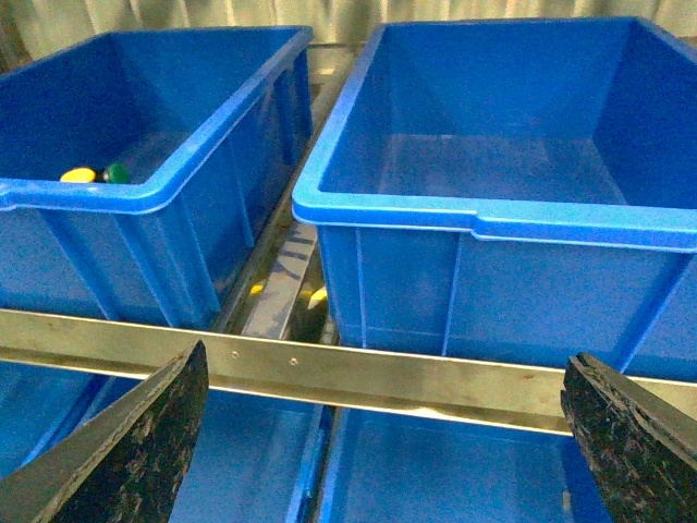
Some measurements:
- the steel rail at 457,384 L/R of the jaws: Right
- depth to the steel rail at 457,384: 35.0 cm
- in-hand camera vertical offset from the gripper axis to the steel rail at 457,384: Down by 18.8 cm
